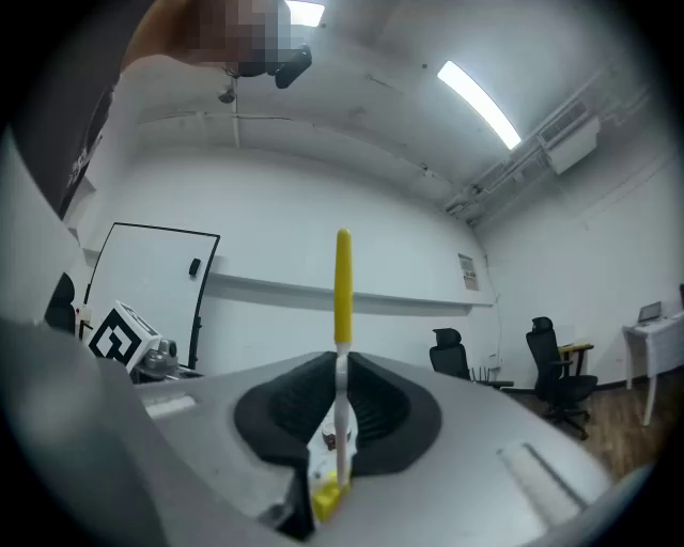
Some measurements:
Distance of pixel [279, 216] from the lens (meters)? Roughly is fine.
approx. 1.40 m
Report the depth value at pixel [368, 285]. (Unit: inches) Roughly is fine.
approx. 58 in
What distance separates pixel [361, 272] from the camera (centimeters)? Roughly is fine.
approx. 149 cm
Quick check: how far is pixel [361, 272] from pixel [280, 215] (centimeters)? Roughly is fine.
approx. 93 cm
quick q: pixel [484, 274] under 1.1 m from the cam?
no
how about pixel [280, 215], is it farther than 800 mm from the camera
yes
